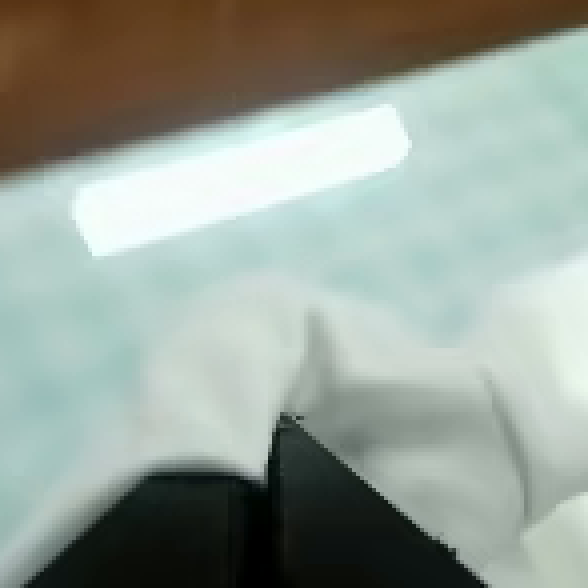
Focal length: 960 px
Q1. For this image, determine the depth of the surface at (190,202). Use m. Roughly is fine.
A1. Its depth is about 0.90 metres.

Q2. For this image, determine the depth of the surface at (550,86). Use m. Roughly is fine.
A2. Its depth is about 1.14 metres.

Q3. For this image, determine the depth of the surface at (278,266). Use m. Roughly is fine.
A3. Its depth is about 0.88 metres.

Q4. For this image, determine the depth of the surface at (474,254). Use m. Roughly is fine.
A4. Its depth is about 0.94 metres.

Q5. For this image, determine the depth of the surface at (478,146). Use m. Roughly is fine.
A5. Its depth is about 1.04 metres.

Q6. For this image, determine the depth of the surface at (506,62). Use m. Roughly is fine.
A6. Its depth is about 1.15 metres.

